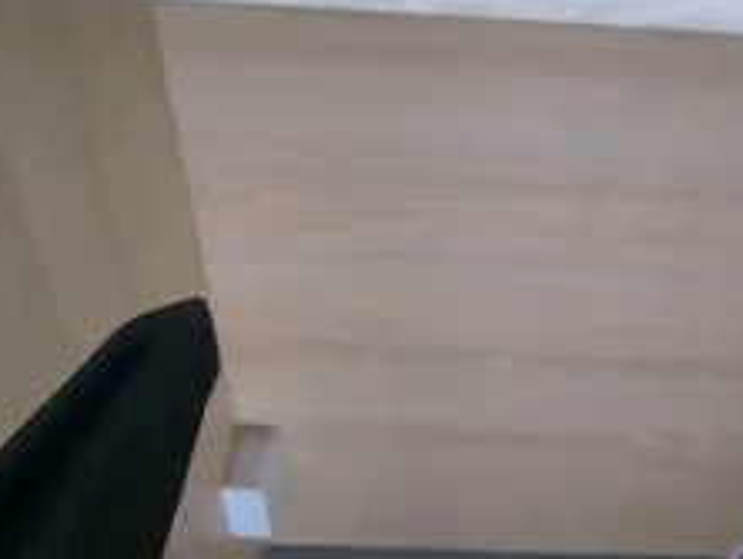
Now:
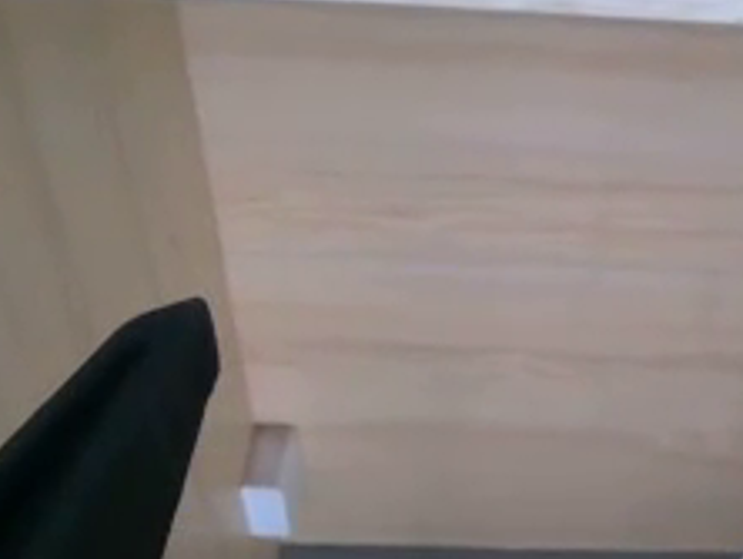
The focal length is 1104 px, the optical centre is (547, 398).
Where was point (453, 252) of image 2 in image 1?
[431, 254]
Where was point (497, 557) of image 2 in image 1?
out of view
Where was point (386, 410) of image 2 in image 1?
[366, 411]
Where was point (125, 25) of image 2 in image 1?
[93, 24]
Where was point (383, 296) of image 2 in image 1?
[361, 297]
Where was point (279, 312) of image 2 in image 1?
[257, 313]
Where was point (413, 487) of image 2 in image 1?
[394, 488]
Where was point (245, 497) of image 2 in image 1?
[226, 497]
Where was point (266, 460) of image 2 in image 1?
[247, 461]
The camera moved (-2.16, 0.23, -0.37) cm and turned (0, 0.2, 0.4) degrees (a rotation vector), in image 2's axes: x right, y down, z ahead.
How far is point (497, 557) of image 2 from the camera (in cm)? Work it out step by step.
In image 1: out of view, so can't triangulate
Estimated depth: about 122.5 cm
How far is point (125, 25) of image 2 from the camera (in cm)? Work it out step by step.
In image 1: (93, 24)
Lens distortion: small
With the camera's turn undone = (93, 24) rotated by (0, -0.2, -0.4) degrees = (86, 27)
Parallax in x = 86 - 125 = -39 px
Pixels from centre = 86 - 547 = -461 px
Depth = (focal length * move right - pixels from centre * move ahead) / parallax = (1104 * (-2.16) - (-461) * (-0.37)) / (-39) = (-2384.64 - 170.57) / (-39) = -2555.21 / (-39) = 65.5 cm
